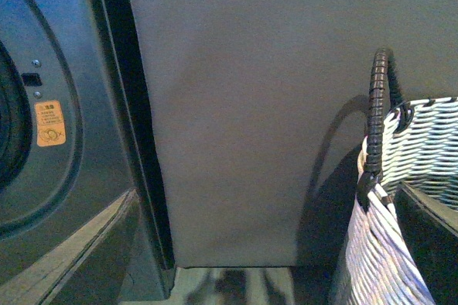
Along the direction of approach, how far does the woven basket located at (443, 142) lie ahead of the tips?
259 millimeters
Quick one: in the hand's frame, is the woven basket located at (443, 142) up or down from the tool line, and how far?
down: 153 millimeters
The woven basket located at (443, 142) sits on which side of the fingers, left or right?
right
